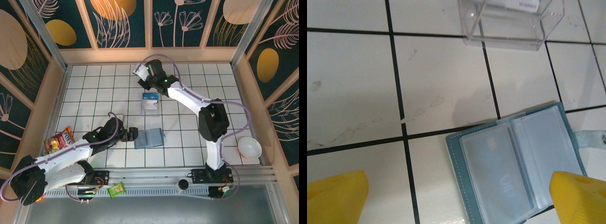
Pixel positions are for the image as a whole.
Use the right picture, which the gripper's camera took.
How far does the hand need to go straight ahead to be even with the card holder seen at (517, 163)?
7.5 cm more.
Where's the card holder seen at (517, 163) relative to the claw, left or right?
The answer is right.
